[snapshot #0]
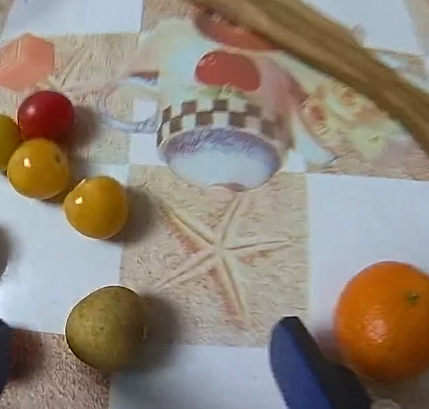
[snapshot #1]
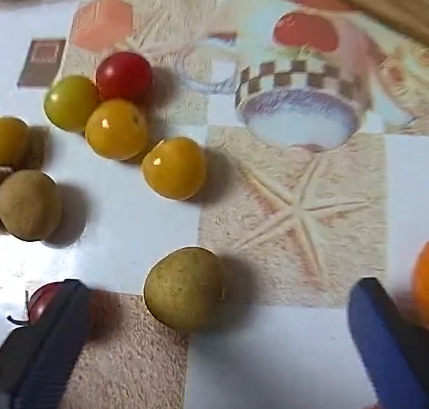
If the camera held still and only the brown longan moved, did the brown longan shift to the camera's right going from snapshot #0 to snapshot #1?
Yes
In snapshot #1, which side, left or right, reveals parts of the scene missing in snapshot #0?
Left
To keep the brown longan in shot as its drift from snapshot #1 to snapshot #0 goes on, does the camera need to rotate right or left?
Left
